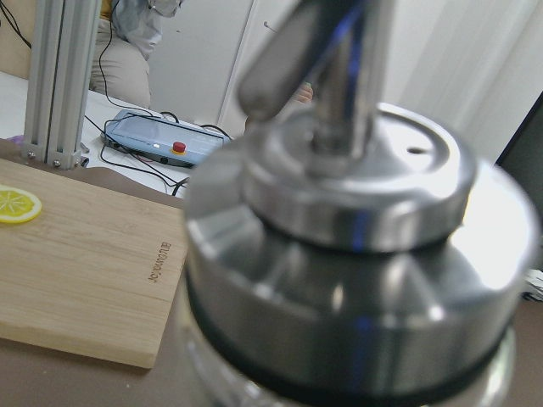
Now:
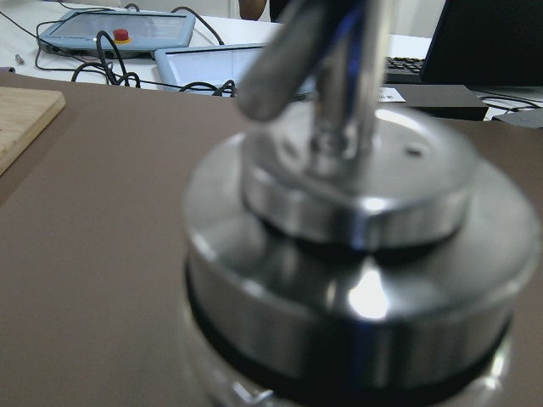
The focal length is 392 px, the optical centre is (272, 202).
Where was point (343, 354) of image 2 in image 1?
moved
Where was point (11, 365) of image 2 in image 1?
out of view
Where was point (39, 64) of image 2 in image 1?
[103, 157]
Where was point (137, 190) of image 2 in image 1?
hidden
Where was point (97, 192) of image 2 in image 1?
hidden
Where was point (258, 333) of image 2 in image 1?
moved
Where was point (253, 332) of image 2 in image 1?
moved
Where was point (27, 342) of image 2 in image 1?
out of view
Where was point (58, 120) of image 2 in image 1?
hidden
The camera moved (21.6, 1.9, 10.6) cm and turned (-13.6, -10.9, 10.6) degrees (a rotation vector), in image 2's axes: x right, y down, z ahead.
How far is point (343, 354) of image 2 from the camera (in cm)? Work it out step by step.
In image 1: it moved, so can't triangulate
Depth ≈ 14.2 cm
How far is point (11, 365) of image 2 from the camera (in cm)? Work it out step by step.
In image 1: out of view, so can't triangulate
Depth ≈ 20.9 cm
